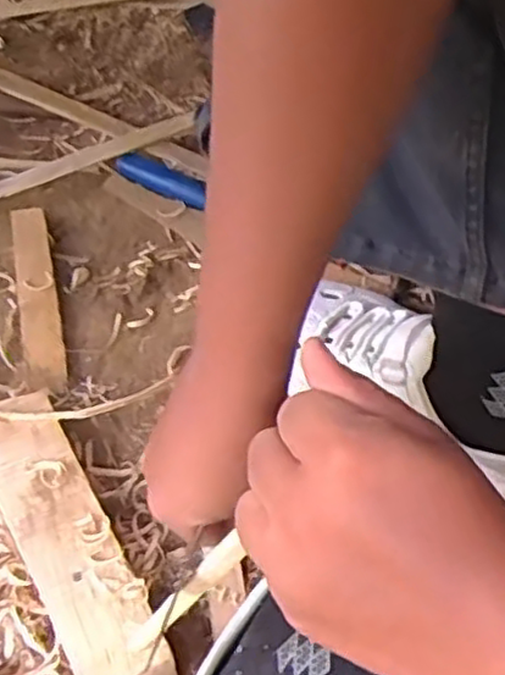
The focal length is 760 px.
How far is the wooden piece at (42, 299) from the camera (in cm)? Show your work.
Endpoints: (24, 209), (50, 389)
True size ~ 14.7 cm
Apparent size = sqrt((50 - 24)**2 + (389 - 209)**2) = 182 px
Distance from the camera = focal length * true size / apparent size = 760 * 14.7 / 182 = 61.4 cm
